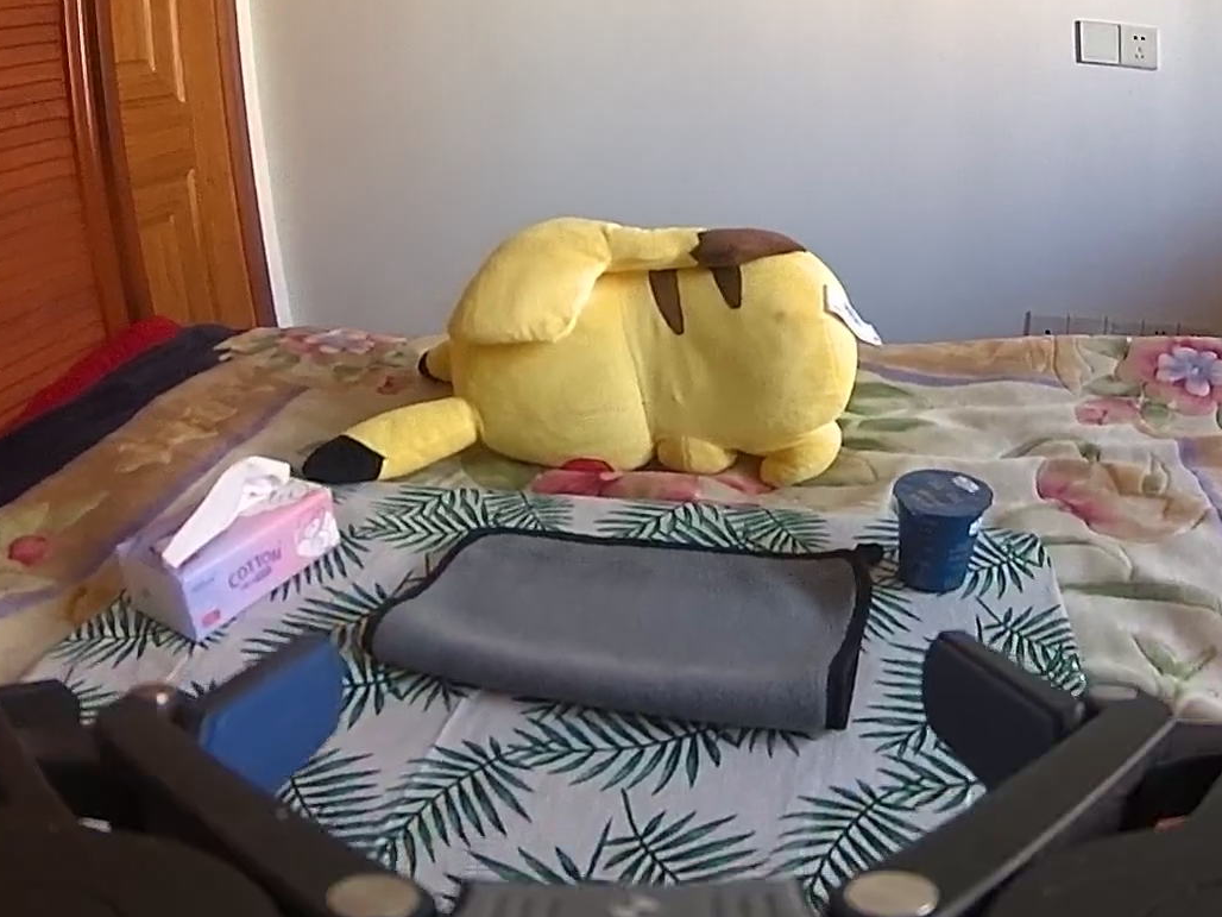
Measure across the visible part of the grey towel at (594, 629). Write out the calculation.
Real size ~ 30.2 cm
Opposite edges: (374, 620), (860, 640)
Size in pixels = sqrt((860 - 374)**2 + (640 - 620)**2) = 486 px
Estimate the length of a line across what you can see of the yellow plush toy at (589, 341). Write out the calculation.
Real size ~ 22.2 cm
Opposite edges: (589, 457), (590, 220)
Size in pixels = sqrt((590 - 589)**2 + (457 - 220)**2) = 237 px
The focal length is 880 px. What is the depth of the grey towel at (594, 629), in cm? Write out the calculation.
Depth = focal length * real size / size in pixels = 880 * 30.2 / 486 = 54.7 cm
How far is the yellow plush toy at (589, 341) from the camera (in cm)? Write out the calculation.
Depth = focal length * real size / size in pixels = 880 * 22.2 / 237 = 82.4 cm
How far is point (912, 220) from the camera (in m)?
1.68
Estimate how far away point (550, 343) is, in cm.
79.0
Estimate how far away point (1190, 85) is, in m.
1.39
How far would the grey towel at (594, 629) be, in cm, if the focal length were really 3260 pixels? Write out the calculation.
Depth = focal length * real size / size in pixels = 3260 * 30.2 / 486 = 202.6 cm
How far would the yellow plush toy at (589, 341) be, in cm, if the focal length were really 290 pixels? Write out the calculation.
Depth = focal length * real size / size in pixels = 290 * 22.2 / 237 = 27.2 cm
